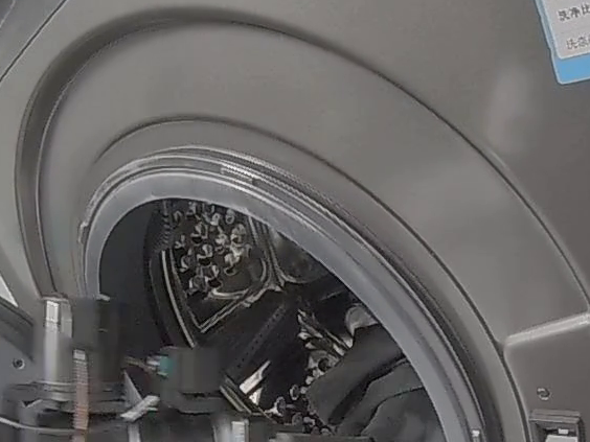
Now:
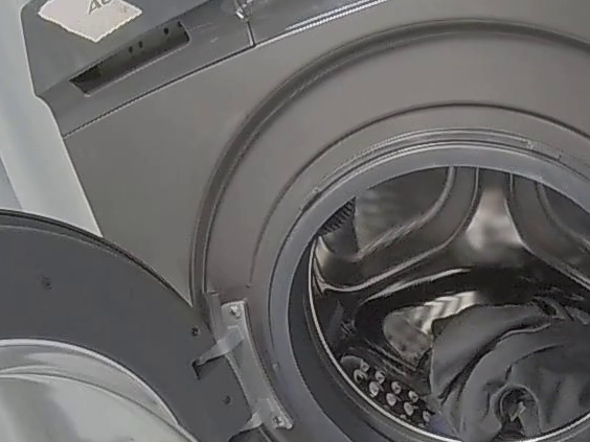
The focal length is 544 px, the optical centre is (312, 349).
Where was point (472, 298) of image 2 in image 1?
hidden
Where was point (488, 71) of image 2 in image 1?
[168, 77]
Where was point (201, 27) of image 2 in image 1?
out of view
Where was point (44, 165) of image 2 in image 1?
hidden
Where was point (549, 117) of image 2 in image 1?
[248, 126]
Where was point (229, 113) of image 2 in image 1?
[10, 149]
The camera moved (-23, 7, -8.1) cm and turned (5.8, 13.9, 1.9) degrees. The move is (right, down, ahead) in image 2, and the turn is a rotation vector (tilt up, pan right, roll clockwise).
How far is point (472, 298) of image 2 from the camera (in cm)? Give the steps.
Same point in image 1: hidden, so can't triangulate
Depth by eye ≈ 67.9 cm
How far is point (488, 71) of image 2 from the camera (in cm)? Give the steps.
Same point in image 1: (168, 77)
Lens distortion: too large to triangulate
Depth by eye ≈ 29.9 cm
